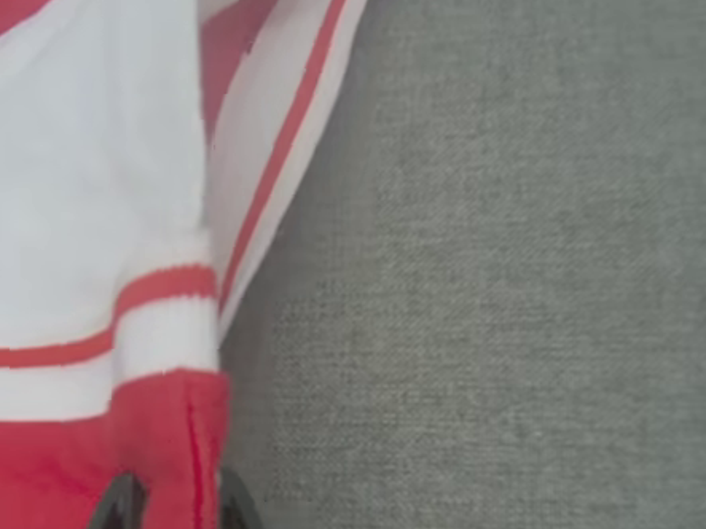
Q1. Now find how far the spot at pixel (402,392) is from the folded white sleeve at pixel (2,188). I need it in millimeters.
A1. They're about 80 mm apart.

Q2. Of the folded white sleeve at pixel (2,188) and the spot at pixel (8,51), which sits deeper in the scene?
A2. It's the spot at pixel (8,51).

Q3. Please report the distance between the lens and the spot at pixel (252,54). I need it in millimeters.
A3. About 160 mm from the camera.

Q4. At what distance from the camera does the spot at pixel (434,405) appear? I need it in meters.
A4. Its depth is about 0.127 m.

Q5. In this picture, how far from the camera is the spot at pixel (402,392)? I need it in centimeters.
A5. 12.9 cm or so.

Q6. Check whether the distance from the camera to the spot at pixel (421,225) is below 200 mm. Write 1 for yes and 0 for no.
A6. 1

